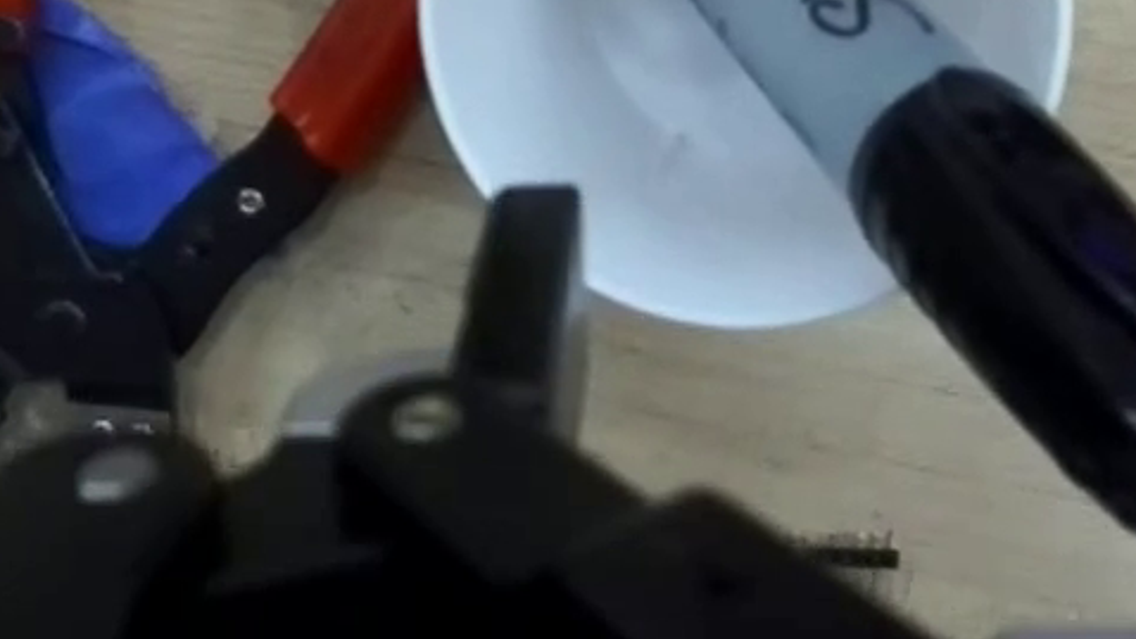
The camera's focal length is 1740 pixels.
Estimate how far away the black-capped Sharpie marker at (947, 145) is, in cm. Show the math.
True size: about 2.1 cm
Edge pixels: (857, 224), (1013, 88)
Size in pixels = sqrt((1013 - 857)^2 + (224 - 88)^2) = 207 px
Distance from the camera = focal length * true size / size in pixels = 1740 * 2.1 / 207 = 17.7 cm
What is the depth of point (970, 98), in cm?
17.1
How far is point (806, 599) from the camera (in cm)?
9.0
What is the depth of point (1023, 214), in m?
0.158
